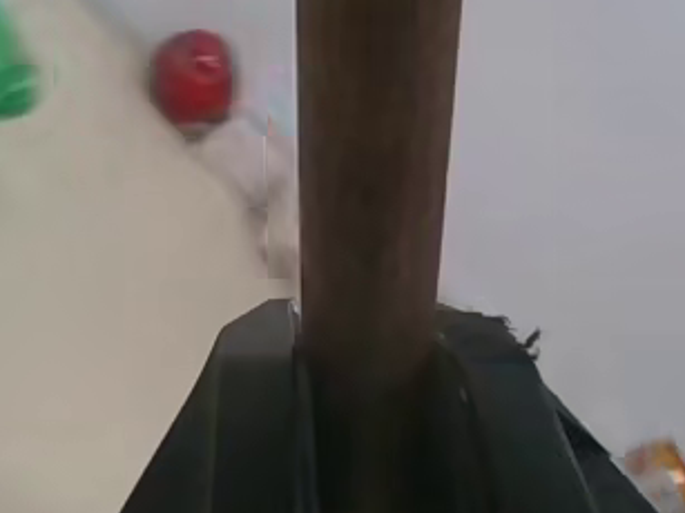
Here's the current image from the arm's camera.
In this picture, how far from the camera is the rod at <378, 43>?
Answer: 0.068 metres
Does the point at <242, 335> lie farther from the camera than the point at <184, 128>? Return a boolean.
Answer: false
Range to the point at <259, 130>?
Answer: 0.572 metres
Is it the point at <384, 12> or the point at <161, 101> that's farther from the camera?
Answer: the point at <161, 101>
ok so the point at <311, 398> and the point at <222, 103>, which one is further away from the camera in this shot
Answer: the point at <222, 103>
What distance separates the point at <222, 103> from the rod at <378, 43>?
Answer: 0.492 metres
